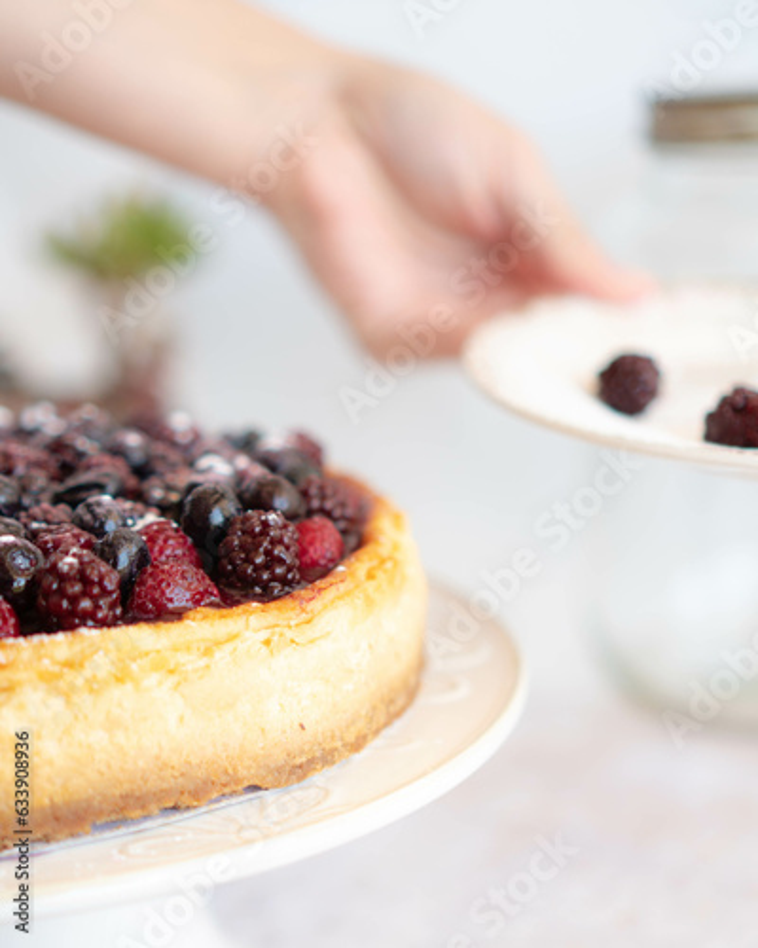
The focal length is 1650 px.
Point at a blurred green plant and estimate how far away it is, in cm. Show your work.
Position in the image: (126, 239)
Opposite edges: (50, 249), (188, 230)
Span in pixels = √((188 - 50)² + (249 - 230)²) = 139 px
True span ≈ 7.0 cm
Distance = focal length · true span / span in pixels = 1650 · 7.0 / 139 = 83.1 cm
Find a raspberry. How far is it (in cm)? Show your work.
Position in the image: (171, 590)
Opposite edges: (129, 600), (215, 584)
Span in pixels = √((215 - 129)² + (600 - 584)²) = 87 px
True span ≈ 1.9 cm
Distance = focal length · true span / span in pixels = 1650 · 1.9 / 87 = 36.0 cm
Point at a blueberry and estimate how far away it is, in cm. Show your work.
Position in the image: (209, 514)
Opposite edges: (199, 548), (220, 484)
Span in pixels = √((220 - 199)² + (548 - 484)²) = 67 px
True span ≈ 1.6 cm
Distance = focal length · true span / span in pixels = 1650 · 1.6 / 67 = 39.4 cm
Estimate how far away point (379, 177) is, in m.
0.619
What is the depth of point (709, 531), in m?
0.570
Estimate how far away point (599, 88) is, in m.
0.695
